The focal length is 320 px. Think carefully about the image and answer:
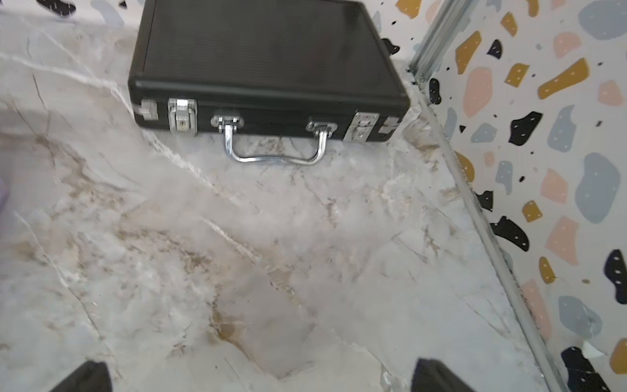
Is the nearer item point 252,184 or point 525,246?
point 252,184

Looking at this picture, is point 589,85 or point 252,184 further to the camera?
point 589,85

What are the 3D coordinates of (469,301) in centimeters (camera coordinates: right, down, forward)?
(14.1, 9.2, 32.9)

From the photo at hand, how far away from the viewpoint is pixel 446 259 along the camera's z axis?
1.139 ft

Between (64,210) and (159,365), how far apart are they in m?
0.15

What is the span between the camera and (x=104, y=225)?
0.26 meters

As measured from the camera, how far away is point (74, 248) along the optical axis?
240mm

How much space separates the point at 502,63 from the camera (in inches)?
17.66

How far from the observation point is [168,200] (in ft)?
0.95

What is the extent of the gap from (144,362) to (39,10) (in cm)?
46.7

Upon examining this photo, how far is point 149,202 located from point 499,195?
1.359ft

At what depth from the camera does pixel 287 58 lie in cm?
35.1

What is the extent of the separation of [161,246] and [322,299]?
147 millimetres

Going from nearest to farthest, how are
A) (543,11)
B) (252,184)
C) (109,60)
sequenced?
(252,184) → (109,60) → (543,11)

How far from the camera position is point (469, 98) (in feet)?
1.62

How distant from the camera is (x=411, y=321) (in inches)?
11.81

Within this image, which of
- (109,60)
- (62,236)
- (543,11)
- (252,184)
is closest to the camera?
(62,236)

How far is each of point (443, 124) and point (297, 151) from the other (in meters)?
0.28

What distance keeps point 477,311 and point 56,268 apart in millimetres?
368

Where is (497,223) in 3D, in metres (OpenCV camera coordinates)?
(0.225, 0.033, 0.446)

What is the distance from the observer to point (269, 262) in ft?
0.94

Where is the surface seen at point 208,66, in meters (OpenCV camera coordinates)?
(-0.107, -0.121, 0.309)
